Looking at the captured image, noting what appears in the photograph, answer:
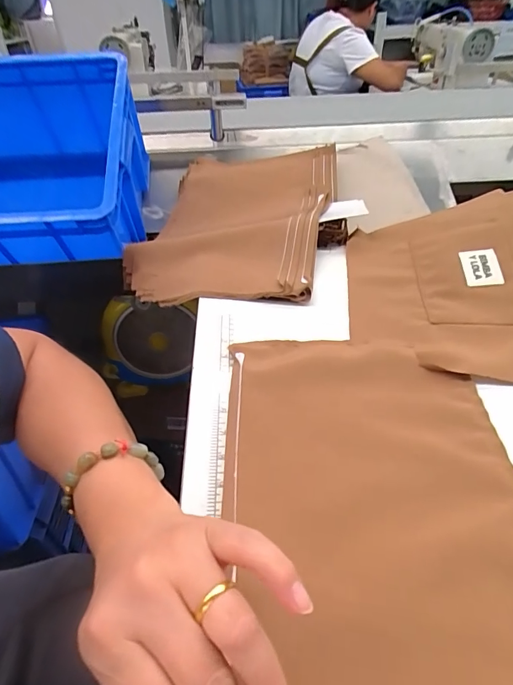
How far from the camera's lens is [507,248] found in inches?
20.40

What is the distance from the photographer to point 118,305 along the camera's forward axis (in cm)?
82.4

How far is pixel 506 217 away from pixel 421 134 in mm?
467

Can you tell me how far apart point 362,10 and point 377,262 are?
5.657 feet

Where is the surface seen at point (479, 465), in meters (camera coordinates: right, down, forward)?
(0.177, 0.098, 0.329)

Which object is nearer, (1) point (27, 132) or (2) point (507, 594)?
(2) point (507, 594)

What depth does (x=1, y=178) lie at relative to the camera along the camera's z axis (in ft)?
2.728

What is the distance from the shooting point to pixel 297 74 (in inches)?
78.55

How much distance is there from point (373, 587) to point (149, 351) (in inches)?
27.88

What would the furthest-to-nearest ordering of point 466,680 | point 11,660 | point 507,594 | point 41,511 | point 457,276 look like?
1. point 41,511
2. point 457,276
3. point 11,660
4. point 507,594
5. point 466,680

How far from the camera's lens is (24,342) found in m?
0.353

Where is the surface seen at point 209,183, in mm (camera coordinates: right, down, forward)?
(-89, -302, 792)

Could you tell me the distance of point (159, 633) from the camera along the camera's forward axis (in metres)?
0.170

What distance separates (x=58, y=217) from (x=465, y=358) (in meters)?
0.522

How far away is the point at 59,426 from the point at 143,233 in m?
0.489

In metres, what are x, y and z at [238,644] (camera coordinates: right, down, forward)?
(-0.007, 0.121, 0.167)

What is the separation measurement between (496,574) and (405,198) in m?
0.730

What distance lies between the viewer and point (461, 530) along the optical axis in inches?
11.38

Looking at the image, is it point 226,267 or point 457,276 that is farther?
point 226,267

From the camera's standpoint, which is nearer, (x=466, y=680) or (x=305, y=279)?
(x=466, y=680)

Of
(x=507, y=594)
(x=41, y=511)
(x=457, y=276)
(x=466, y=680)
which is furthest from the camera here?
(x=41, y=511)

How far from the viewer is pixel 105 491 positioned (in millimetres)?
265

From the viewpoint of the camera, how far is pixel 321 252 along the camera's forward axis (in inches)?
23.94
